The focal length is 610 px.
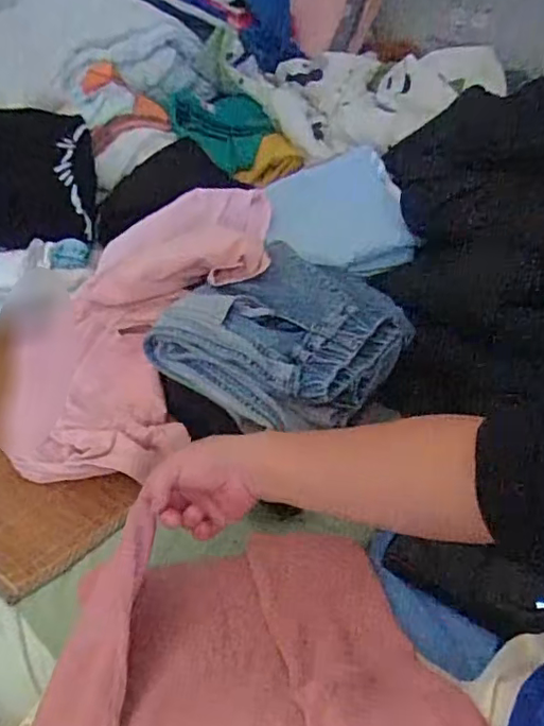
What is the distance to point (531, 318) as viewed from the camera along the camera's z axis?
33.46 inches

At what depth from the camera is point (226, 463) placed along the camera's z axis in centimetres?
50.4

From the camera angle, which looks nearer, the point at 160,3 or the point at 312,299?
the point at 312,299

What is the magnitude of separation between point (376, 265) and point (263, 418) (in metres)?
0.33

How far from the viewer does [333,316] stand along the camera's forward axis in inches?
25.61

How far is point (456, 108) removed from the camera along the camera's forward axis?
37.41 inches

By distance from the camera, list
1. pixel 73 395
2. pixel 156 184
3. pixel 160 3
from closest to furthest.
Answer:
pixel 73 395 → pixel 156 184 → pixel 160 3

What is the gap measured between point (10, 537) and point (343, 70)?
1158 mm

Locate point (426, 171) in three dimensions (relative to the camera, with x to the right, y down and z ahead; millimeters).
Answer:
(217, -266, 874)

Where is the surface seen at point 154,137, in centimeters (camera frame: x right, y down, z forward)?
(-21.4, -40.7, 114.4)

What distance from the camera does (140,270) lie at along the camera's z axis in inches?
28.08

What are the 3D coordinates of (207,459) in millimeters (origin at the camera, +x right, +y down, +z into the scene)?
(-54, 81, 507)

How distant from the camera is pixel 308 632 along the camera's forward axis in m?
0.47

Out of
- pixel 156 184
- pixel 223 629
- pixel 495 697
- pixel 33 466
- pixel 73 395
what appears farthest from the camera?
pixel 156 184

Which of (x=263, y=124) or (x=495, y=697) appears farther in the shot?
(x=263, y=124)

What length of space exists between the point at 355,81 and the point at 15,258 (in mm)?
832

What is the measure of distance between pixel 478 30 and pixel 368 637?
6.041ft

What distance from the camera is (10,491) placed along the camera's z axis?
2.056 feet

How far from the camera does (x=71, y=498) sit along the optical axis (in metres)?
0.62

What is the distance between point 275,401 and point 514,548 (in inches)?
10.00

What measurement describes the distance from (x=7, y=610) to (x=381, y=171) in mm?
732

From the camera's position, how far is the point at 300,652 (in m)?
0.44

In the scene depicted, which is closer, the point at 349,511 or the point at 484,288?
the point at 349,511
